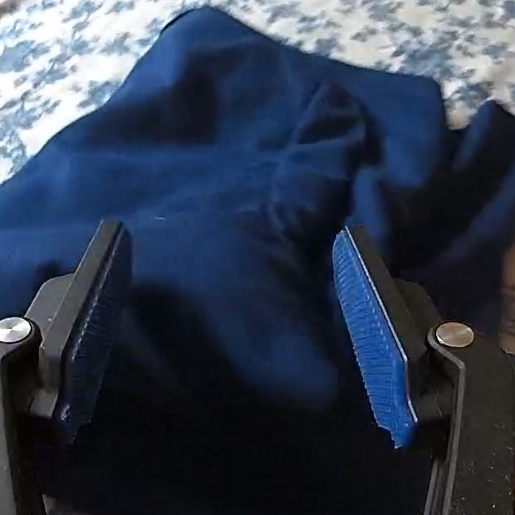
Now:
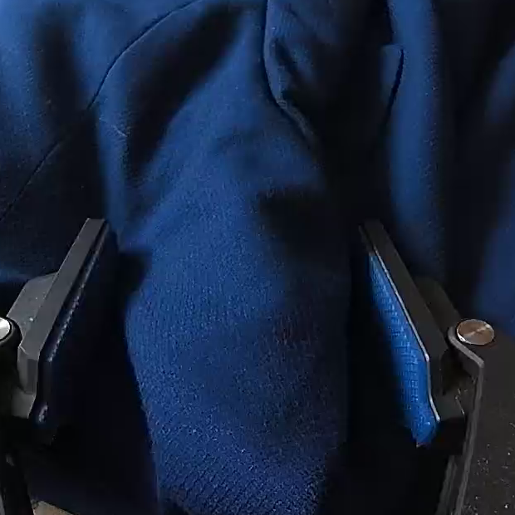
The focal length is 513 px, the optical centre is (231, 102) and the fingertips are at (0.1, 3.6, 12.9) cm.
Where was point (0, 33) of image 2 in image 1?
[67, 190]
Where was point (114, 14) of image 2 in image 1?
[157, 190]
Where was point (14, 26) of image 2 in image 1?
[79, 187]
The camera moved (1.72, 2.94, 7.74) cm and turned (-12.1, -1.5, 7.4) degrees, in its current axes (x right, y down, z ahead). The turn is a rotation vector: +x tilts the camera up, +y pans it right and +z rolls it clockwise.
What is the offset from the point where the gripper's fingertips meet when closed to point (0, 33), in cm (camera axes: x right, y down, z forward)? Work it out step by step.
Same point in image 1: (67, 190)
Lens distortion: too large to triangulate
Estimated depth ≈ 15.2 cm
Right of the camera ≈ -7.4 cm
Down from the camera ≈ -2.2 cm
Offset = (right, down, depth) − fingertips = (-7.4, -2.2, 15.2) − (0.1, 3.6, 12.9) = (-7.5, -5.8, 2.3) cm
Is that point where the fingertips would close? no
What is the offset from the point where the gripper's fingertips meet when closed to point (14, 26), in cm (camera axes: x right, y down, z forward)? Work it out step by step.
Same point in image 1: (79, 187)
Lens distortion: too large to triangulate
Estimated depth ≈ 15.3 cm
Right of the camera ≈ -7.0 cm
Down from the camera ≈ -2.4 cm
Offset = (right, down, depth) − fingertips = (-7.0, -2.4, 15.3) − (0.1, 3.6, 12.9) = (-7.1, -6.0, 2.4) cm
Is that point where the fingertips would close? no
